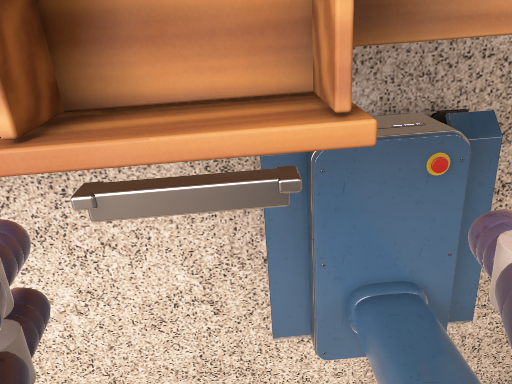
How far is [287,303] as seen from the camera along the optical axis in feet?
3.329

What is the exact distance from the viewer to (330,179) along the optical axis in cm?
82.2

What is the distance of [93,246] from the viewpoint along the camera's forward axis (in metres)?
1.156

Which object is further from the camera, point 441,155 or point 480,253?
point 441,155

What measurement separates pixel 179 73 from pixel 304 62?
7.1 centimetres

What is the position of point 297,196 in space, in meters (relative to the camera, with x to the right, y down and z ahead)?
(0.092, 0.010, 0.907)

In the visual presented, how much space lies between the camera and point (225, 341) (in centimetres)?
131.6

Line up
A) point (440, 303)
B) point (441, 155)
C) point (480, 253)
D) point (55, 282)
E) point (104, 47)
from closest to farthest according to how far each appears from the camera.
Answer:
point (480, 253) → point (104, 47) → point (441, 155) → point (440, 303) → point (55, 282)

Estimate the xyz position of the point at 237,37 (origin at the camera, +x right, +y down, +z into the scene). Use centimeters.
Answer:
(-1.0, -8.5, 22.5)

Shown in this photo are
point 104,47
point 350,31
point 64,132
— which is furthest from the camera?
point 104,47

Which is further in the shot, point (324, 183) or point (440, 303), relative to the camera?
point (440, 303)

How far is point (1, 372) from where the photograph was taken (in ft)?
0.304

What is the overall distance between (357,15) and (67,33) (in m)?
0.174

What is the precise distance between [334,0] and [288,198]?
91mm

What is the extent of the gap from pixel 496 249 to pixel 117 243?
45.23 inches

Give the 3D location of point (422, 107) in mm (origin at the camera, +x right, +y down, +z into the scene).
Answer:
(424, -215, 1044)

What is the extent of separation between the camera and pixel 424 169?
2.702ft

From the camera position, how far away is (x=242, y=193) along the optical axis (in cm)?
20.1

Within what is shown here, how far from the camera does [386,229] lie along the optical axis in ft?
2.859

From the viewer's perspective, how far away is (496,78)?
3.361 ft

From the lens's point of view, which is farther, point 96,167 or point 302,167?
point 302,167

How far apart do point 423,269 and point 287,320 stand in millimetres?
352

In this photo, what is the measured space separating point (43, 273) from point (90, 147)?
1.166m
